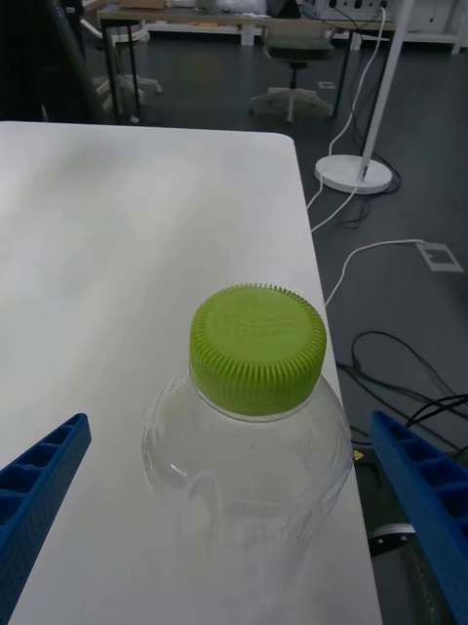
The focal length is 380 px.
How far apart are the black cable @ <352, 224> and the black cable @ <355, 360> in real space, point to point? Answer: That's roughly 89.0 cm.
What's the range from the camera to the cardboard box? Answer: Around 210.4 cm.
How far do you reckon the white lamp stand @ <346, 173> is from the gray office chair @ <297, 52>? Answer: It comes to 114.8 cm.
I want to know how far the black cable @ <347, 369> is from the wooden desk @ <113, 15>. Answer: Around 213.4 cm, point to point.
